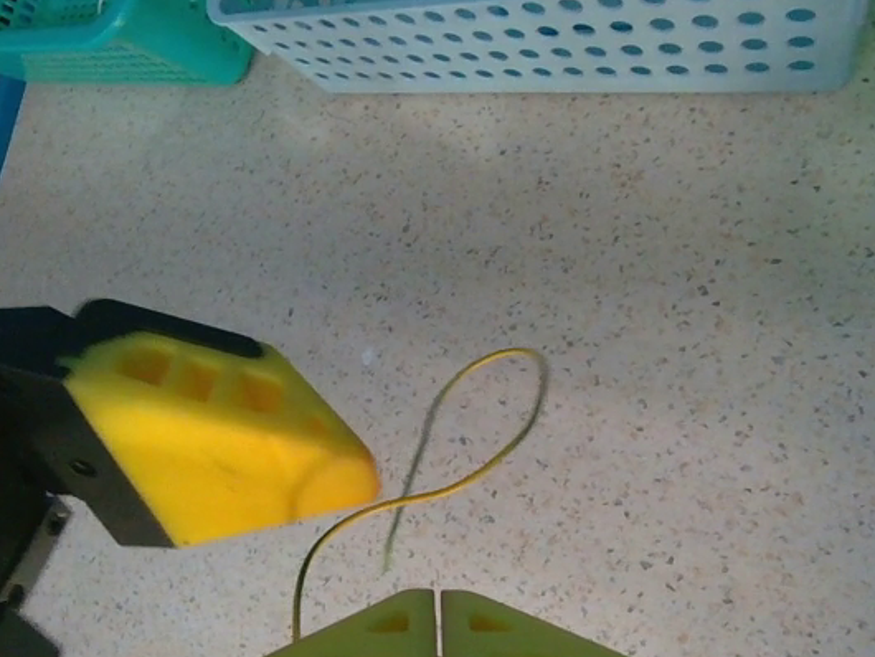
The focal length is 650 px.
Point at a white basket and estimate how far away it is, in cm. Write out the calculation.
Location: (354, 35)
Edges: (243, 37), (857, 37)
Apparent size = 857 - 243 = 614 px
Physical size ≈ 26.8 cm
Depth = focal length × physical size / apparent size = 650 × 26.8 / 614 = 28.4 cm
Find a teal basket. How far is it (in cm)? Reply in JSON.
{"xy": [68, 32], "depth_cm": 33.9}
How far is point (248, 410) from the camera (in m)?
0.13
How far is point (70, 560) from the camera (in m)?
0.44
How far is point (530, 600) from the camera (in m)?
0.28
